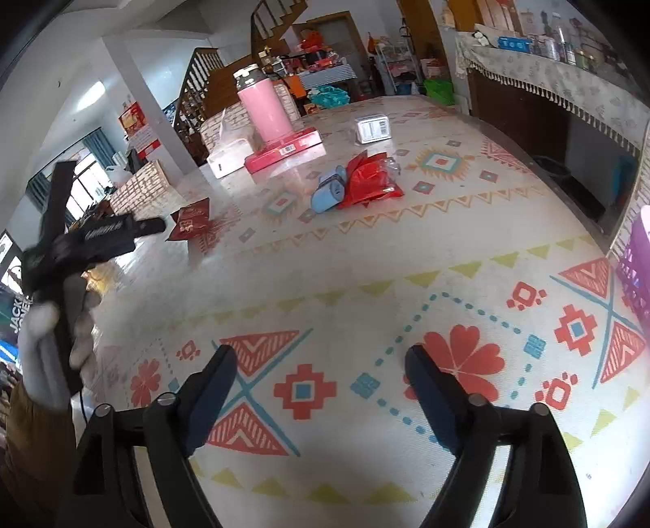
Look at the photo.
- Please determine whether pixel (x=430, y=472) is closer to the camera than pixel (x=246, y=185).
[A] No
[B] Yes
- B
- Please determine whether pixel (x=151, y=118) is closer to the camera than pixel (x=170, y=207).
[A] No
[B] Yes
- A
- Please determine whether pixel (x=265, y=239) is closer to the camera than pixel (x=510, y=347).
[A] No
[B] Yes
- A
